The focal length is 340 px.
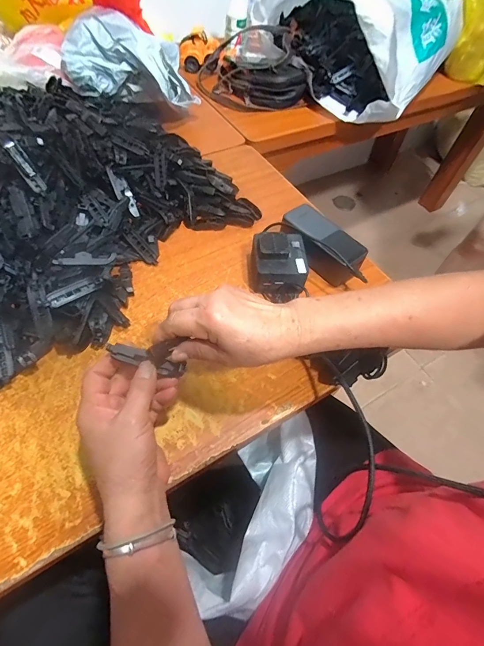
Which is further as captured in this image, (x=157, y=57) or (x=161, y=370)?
(x=157, y=57)

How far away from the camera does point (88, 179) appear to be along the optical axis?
524 mm

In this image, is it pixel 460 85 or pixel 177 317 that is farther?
pixel 460 85

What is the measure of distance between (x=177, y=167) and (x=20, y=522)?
51.6 centimetres

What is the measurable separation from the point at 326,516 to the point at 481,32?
1.207 metres

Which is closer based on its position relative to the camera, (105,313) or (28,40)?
(105,313)

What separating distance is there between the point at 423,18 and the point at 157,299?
2.892 ft

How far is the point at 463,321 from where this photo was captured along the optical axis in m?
0.301

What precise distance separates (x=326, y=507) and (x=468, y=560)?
0.768ft

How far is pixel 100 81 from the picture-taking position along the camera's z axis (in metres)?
0.642

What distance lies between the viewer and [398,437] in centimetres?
105.5

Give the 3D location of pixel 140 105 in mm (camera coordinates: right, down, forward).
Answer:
(-213, -457, 722)

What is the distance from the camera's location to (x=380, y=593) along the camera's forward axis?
0.242m

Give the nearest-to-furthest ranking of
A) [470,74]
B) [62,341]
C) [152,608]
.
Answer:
[152,608], [62,341], [470,74]

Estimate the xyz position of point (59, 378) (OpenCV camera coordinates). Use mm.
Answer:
(-216, 65, 405)

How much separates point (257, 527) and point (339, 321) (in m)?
0.288

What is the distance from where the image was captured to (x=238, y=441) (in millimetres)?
379

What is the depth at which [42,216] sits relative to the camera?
18.39 inches

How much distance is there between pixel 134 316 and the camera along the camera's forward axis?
45.7cm

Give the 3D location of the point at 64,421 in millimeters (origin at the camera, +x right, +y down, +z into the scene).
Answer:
(-195, 108, 377)

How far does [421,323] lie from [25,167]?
1.675 feet

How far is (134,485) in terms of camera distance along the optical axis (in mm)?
268

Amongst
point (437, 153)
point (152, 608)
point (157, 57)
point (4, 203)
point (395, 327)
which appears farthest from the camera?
point (437, 153)
